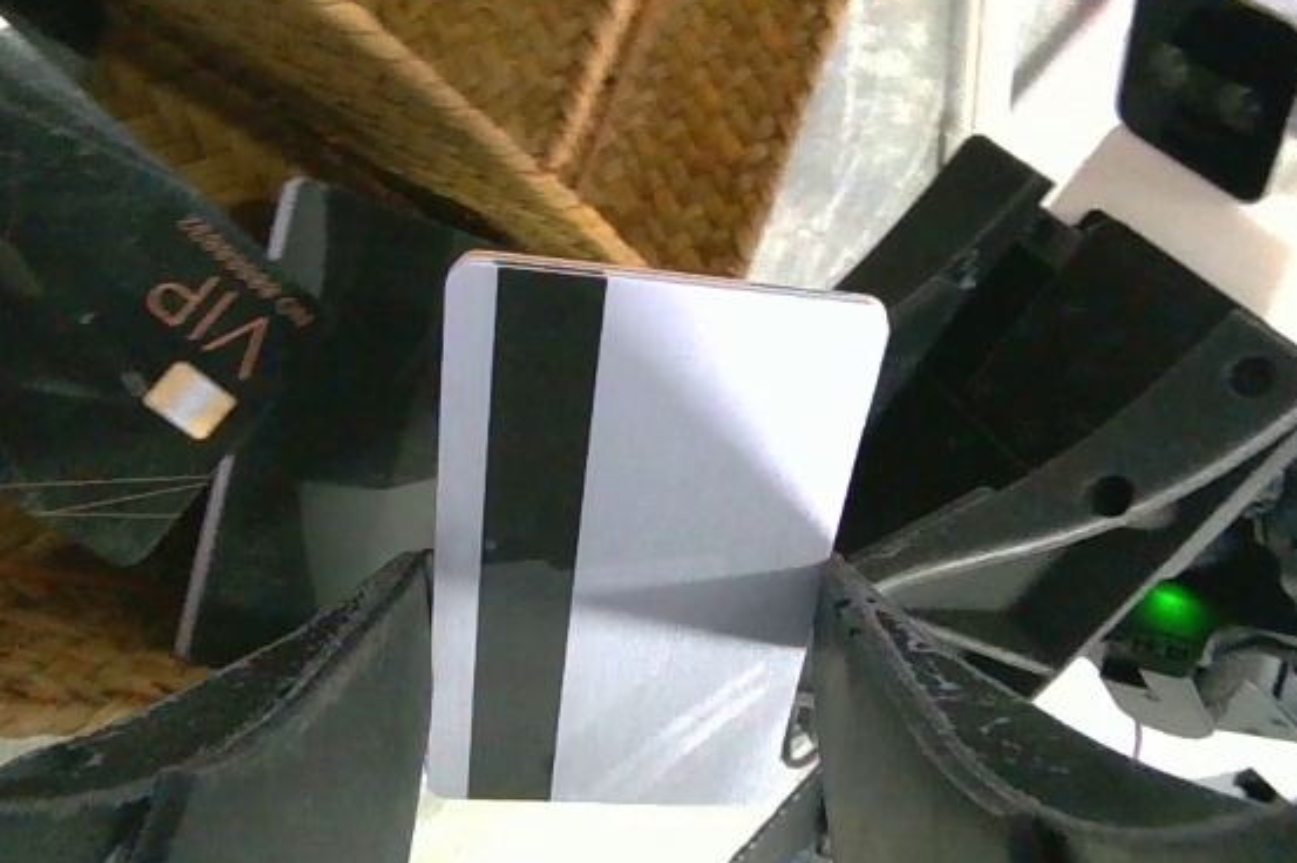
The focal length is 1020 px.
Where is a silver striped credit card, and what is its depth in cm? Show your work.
Pixel: (650, 395)
Opposite edges: (437, 522), (830, 552)
Apparent size = sqrt((830 - 437)^2 + (552 - 522)^2) = 394 px
Real size ≈ 5.4 cm
Depth = focal length * real size / apparent size = 1020 * 5.4 / 394 = 14.0 cm
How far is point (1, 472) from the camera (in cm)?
15.1
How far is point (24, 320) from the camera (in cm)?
14.7
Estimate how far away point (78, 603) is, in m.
0.180
